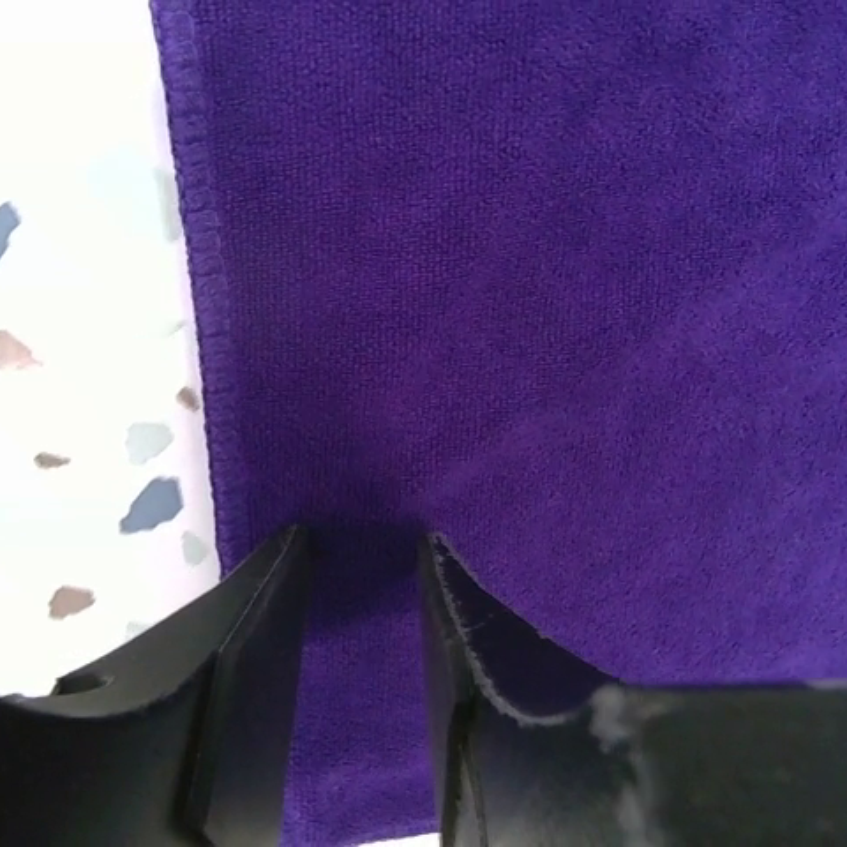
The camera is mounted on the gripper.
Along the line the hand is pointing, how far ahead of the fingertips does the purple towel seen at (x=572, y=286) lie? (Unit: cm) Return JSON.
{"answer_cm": 3.3}
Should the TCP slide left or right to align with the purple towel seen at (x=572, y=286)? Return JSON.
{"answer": "right"}
